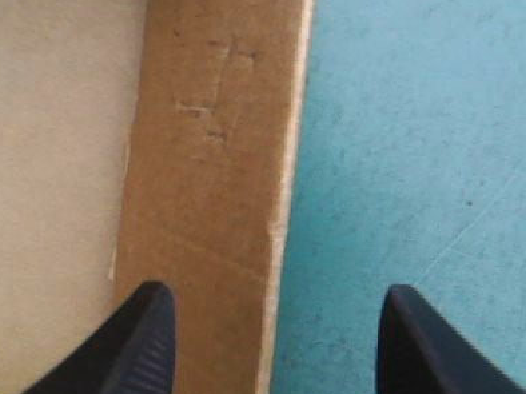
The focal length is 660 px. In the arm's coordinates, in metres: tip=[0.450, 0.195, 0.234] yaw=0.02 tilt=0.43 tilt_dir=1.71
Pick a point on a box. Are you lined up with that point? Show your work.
Box: pixel (75, 44)
Spot straight below the gripper: (281, 302)
Gap right in the picture ≈ -0.082 m
Gap up in the picture ≈ 0.082 m
Picture right, in the arm's axes = (cos(yaw), sin(yaw)) = (cos(0.02), sin(0.02)) = (1.000, 0.020)
Picture up, in the arm's axes = (-sin(yaw), cos(yaw)) = (-0.020, 1.000)
Move = gap right × picture right + gap up × picture up = -0.082 × (1.000, 0.020) + 0.082 × (-0.020, 1.000) = (-0.084, 0.080) m
New position = tip + move = (0.450, 0.195) + (-0.084, 0.080) = (0.366, 0.275) m
Distance to move = √((-0.084)² + 0.080²) = 0.116 m
Lined up (within 0.02 m)? 0.116 ≥ 0.02, so no
